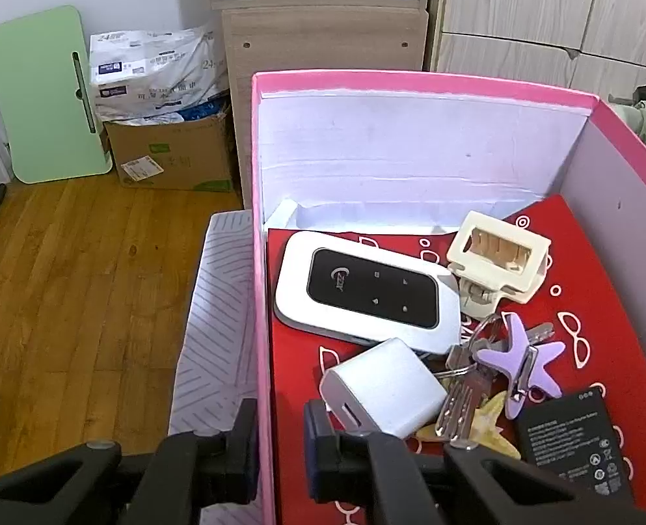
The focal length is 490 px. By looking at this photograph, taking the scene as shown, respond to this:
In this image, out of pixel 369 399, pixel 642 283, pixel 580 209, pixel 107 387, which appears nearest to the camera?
pixel 369 399

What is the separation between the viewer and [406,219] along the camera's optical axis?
0.971ft

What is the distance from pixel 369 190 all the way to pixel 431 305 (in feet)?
0.265

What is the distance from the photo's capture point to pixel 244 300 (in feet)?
0.818

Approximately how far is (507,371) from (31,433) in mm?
1027

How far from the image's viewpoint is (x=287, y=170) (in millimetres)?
268

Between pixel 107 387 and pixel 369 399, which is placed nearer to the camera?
pixel 369 399

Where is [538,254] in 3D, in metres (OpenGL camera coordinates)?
(0.114, 0.006, -0.237)

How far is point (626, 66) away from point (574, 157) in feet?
3.572

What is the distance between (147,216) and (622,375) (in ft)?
4.312

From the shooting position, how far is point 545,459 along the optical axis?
0.630ft

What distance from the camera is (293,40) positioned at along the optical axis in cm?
99.1

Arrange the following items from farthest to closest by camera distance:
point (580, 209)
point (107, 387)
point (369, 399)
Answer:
point (107, 387)
point (580, 209)
point (369, 399)

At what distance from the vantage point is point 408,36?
3.269ft

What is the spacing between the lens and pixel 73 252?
123.8cm

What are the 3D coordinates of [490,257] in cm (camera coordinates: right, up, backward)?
(9.1, 0.4, -25.2)

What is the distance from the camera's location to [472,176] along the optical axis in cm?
28.3

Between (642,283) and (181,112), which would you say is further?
(181,112)

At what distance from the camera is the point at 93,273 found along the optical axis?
1.184 m

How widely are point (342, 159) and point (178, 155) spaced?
3.767ft

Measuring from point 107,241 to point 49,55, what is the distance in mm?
605

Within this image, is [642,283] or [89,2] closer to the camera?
[642,283]

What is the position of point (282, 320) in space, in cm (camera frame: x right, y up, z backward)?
(-1.9, -2.7, -22.6)
